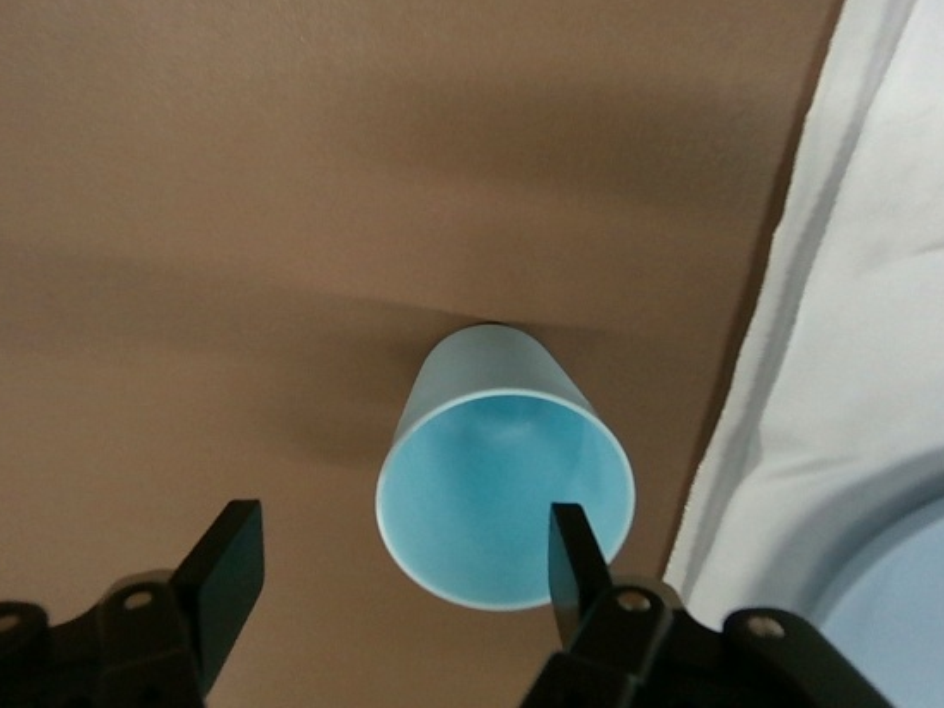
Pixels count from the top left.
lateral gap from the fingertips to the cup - 1.3 in to the right.
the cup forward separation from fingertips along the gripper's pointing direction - 4.5 in.
